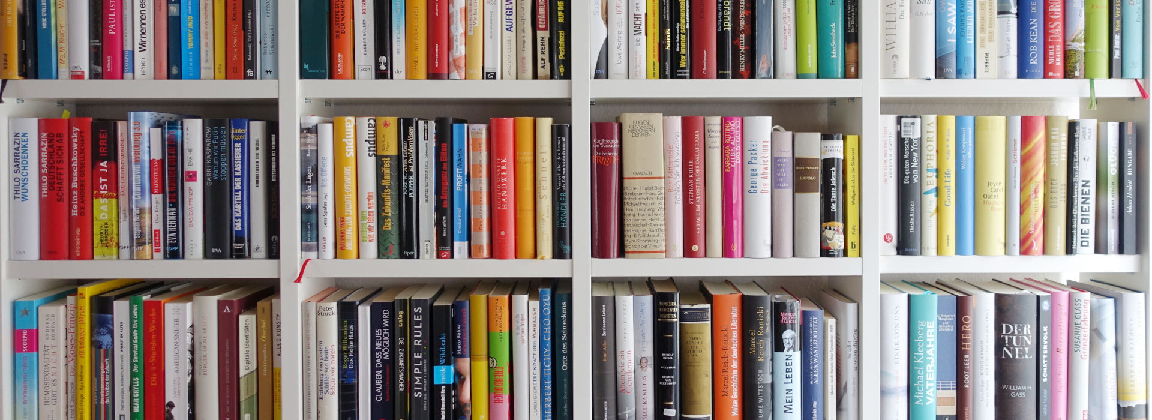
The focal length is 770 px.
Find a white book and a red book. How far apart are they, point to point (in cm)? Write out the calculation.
White book: at (24, 189), depth ≈ 116.8 cm
Red book: at (80, 189), depth ≈ 116.9 cm
Difference across the image ≈ 8.3 cm
Depth difference = 116.9 - 116.8 = 0.1 cm
Distance = sqrt(difference across the image^2 + depth difference^2) = sqrt(8.3^2 + 0.1^2) = 8.3 cm
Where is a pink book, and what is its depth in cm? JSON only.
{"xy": [732, 185], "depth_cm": 115.8}
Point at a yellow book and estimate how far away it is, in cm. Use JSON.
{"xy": [946, 185], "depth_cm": 116.3}
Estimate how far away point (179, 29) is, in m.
1.17
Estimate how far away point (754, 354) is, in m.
1.18
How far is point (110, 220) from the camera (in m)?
1.18
